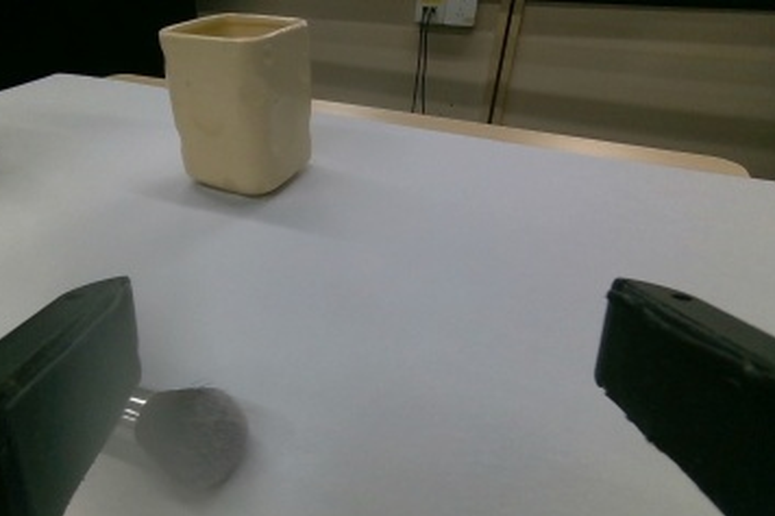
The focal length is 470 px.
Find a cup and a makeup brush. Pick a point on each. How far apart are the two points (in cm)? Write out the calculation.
Cup: at (236, 55), depth ≈ 28.2 cm
Makeup brush: at (188, 421), depth ≈ 15.9 cm
Offset in the image plane ≈ 17.7 cm
Depth offset = 28.2 - 15.9 = 12.3 cm
Distance = √(offset in the image plane² + depth offset²) = √(17.7² + 12.3²) = 21.6 cm
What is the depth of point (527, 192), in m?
0.35
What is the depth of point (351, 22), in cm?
148.3
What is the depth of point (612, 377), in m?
0.09
